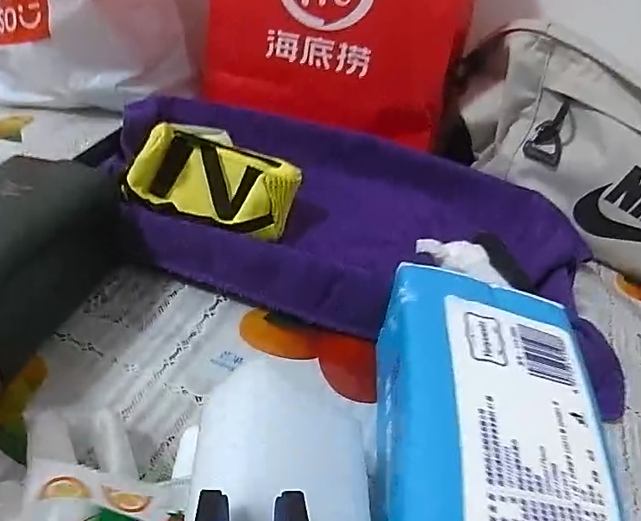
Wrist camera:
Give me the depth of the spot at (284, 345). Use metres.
0.265 m
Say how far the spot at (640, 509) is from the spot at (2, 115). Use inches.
24.6 in
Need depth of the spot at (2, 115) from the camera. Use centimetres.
47.4 cm
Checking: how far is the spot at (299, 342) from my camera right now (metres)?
0.268 m
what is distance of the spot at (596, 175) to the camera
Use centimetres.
40.3 cm
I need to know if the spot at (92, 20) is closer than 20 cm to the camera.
nope
